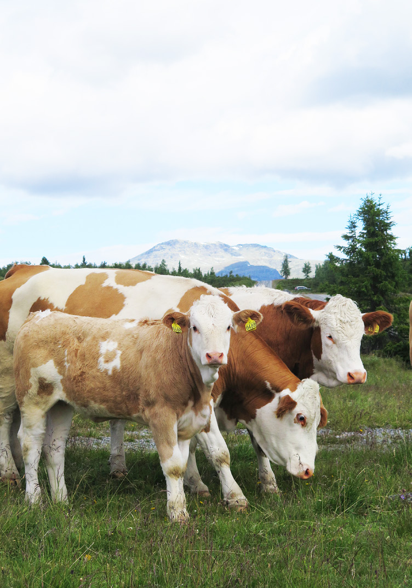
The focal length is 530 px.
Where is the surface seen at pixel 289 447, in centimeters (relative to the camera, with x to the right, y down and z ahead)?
(95, 176, 605)

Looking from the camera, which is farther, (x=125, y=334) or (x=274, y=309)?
(x=274, y=309)

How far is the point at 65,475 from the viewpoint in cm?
663

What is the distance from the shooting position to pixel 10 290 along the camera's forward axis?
811 centimetres

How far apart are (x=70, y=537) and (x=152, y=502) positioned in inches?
52.3

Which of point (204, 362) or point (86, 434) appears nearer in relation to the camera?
point (204, 362)

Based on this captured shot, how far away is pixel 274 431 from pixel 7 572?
3.43m

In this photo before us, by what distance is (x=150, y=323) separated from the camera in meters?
6.08

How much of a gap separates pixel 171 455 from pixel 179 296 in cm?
260

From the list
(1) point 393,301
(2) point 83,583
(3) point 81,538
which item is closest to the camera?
(2) point 83,583

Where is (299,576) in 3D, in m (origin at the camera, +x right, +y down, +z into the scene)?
(0.64, 1.93, 3.62)

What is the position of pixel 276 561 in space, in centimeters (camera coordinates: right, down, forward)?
(52, 197, 389)

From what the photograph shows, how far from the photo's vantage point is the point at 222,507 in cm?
545

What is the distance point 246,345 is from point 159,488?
6.53 ft

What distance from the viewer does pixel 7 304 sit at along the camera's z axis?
8.02 meters

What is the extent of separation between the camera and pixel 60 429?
6090 millimetres

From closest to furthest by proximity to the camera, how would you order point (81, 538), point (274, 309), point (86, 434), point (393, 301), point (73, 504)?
point (81, 538)
point (73, 504)
point (274, 309)
point (86, 434)
point (393, 301)

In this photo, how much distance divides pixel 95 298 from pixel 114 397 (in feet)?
7.71

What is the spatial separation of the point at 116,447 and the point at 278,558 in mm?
3906

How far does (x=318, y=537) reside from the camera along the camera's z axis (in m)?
4.29

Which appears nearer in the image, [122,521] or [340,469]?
[122,521]

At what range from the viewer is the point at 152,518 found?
15.9 ft

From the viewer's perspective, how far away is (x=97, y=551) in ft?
13.4
